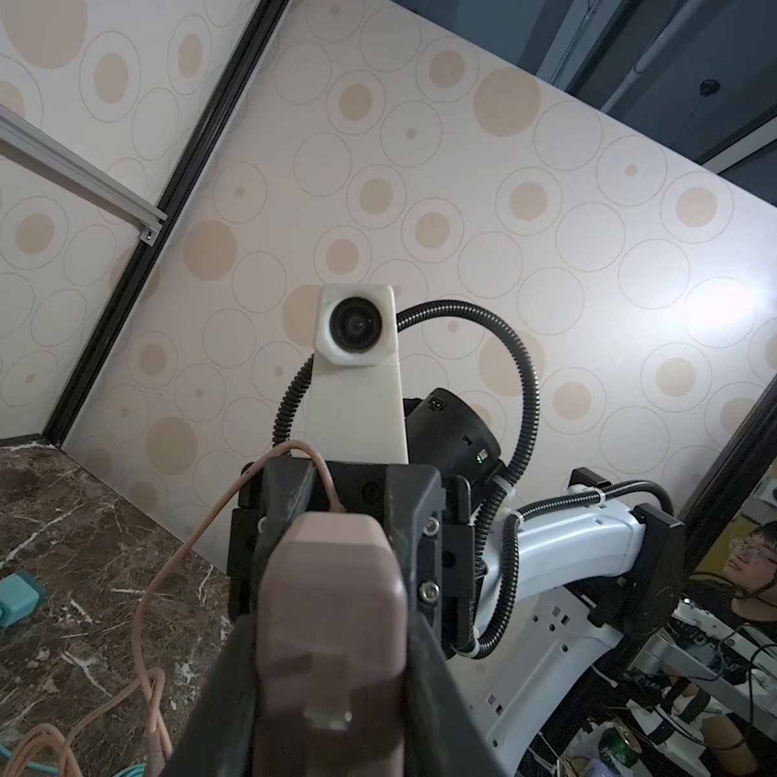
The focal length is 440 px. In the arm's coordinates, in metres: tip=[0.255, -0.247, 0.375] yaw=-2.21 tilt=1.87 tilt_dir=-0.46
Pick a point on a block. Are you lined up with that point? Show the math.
Block: pixel (332, 606)
Spot straight below the gripper: (321, 639)
Gap right in the picture ≈ -0.006 m, after correcting for the viewing angle (in raw pixels, the point is right of the landing spot)
Gap up in the picture ≈ -0.014 m, after correcting for the viewing angle (in raw pixels, the point is above the landing spot)
Picture right, in the arm's axes = (cos(yaw), sin(yaw)) = (cos(-2.21), sin(-2.21)) = (-0.597, -0.803)
Picture up, in the arm's axes = (-sin(yaw), cos(yaw)) = (0.803, -0.597)
Move = gap right × picture right + gap up × picture up = -0.006 × (-0.597, -0.803) + (-0.014) × (0.803, -0.597) = (-0.008, 0.013) m
New position = tip + move = (0.255, -0.247) + (-0.008, 0.013) = (0.247, -0.234) m
Length of the move = √((-0.008)² + 0.013²) = 0.015 m
Lined up (within 0.02 m)? 0.015 < 0.02, so yes
